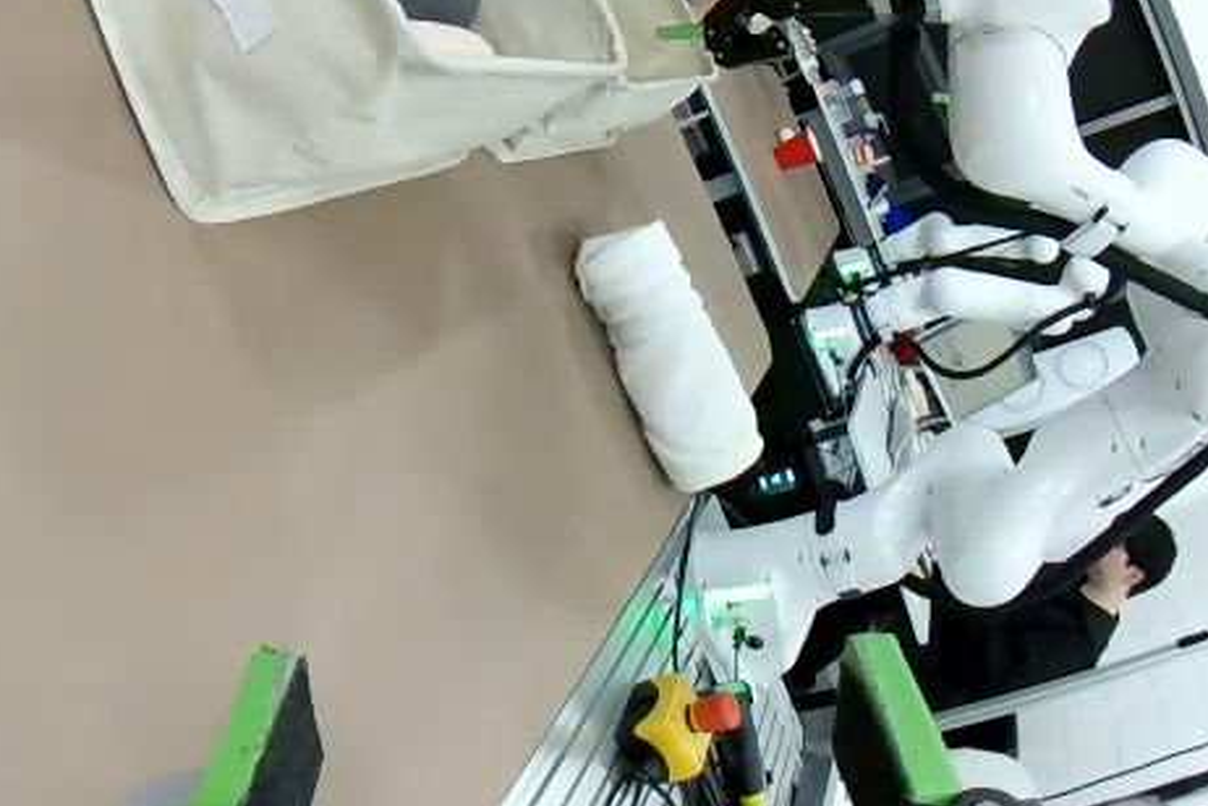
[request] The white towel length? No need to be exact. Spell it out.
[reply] twenty-one centimetres
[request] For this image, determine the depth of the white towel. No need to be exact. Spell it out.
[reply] seventy-one centimetres
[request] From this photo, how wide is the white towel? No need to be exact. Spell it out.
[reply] eight centimetres
